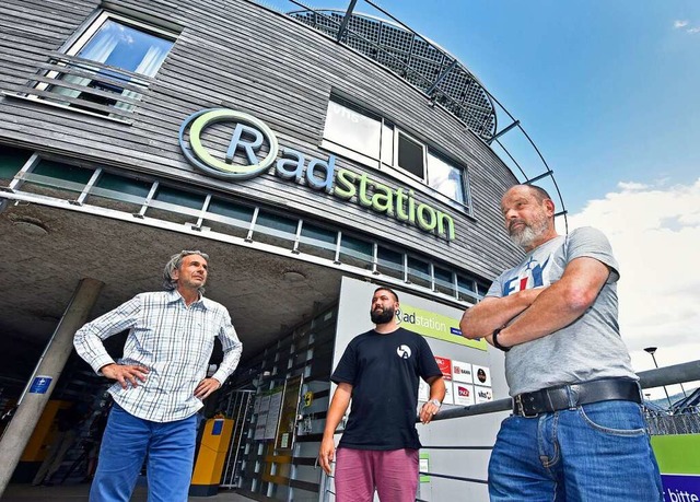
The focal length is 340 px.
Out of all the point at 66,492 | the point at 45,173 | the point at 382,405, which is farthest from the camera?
the point at 66,492

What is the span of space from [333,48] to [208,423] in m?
8.55

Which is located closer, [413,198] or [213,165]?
[213,165]

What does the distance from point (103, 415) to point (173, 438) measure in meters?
9.35

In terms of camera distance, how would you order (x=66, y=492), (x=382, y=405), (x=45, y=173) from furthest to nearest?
1. (x=66, y=492)
2. (x=45, y=173)
3. (x=382, y=405)

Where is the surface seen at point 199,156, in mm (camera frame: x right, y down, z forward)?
(-2268, -1418, 5160)

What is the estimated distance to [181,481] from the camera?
1.86 meters

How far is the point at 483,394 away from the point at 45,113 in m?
8.17

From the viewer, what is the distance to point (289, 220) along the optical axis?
5.68 meters

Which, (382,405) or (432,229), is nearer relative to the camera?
(382,405)

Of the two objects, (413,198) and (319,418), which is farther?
(413,198)

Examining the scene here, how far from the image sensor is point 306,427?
18.0 ft

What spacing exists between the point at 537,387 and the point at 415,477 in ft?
3.82

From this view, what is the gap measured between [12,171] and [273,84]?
4.21 metres

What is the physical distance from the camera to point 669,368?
1.23 m

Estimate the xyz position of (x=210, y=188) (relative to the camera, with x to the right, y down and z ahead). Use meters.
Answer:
(-2.13, -0.95, 5.22)

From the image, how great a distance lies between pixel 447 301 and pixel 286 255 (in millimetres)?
3291

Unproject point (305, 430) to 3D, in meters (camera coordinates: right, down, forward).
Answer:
(-0.71, 2.87, 5.47)

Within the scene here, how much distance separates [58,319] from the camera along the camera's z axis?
8.27m

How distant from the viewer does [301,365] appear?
21.4ft

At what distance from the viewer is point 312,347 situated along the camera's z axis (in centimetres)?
652

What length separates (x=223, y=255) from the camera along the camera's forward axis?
5.40m

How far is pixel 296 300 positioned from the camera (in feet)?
22.0
